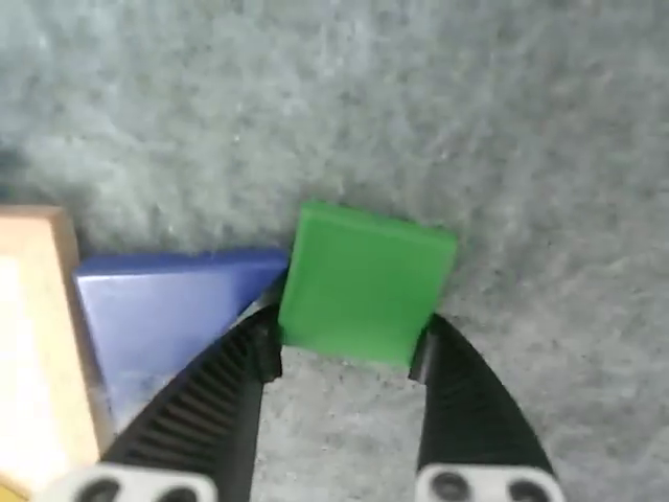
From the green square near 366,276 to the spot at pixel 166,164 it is 5 centimetres.
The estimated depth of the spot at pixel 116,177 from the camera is 11 centimetres.
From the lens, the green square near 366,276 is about 10 centimetres away.
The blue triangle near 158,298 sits 11 centimetres from the camera.
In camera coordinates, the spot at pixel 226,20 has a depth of 9 centimetres.
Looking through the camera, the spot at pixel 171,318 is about 11 centimetres away.
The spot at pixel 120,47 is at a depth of 10 centimetres.
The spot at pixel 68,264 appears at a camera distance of 11 centimetres.
